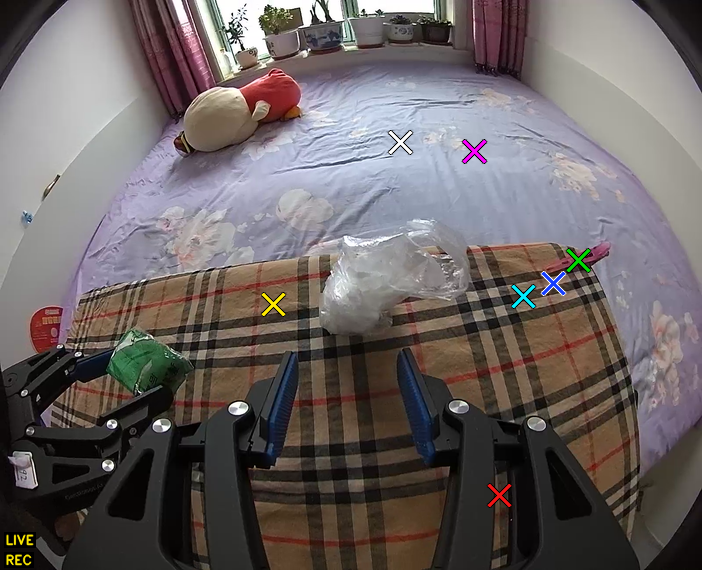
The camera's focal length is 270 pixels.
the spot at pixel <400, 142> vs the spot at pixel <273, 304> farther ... the spot at pixel <400, 142>
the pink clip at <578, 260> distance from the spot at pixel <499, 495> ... 185 millimeters
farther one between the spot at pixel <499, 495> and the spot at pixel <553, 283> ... the spot at pixel <553, 283>
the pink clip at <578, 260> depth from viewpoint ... 163 millimeters
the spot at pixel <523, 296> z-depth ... 156 millimeters
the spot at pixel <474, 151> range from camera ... 661 millimeters
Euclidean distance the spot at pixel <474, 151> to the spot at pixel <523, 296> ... 694 millimeters
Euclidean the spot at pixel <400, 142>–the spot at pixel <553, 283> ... 698 millimeters
